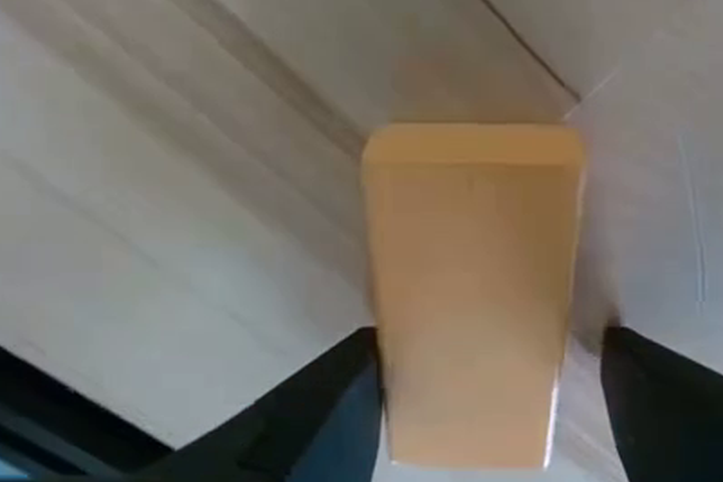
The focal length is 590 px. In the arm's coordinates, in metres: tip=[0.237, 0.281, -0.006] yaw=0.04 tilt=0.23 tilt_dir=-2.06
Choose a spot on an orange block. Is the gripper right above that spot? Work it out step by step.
Orange block: at (473, 296)
Spot straight below the gripper: (505, 346)
Offset right in the image ~ -0.006 m
Offset up in the image ~ 0.018 m
Image right, in the arm's axes = (cos(yaw), sin(yaw)) = (cos(0.04), sin(0.04)) = (0.999, 0.040)
Image up, in the arm's axes = (-sin(yaw), cos(yaw)) = (-0.040, 0.999)
Move = offset right * image right + offset up * image up = -0.006 * (0.999, 0.040) + 0.018 * (-0.040, 0.999) = (-0.007, 0.018) m
Target = tip + move = (0.237, 0.281) + (-0.007, 0.018) = (0.230, 0.299) m
Length of the move = sqrt((-0.007)**2 + 0.018**2) = 0.019 m
Lined up (within 0.02 m)? 0.019 < 0.02, so yes
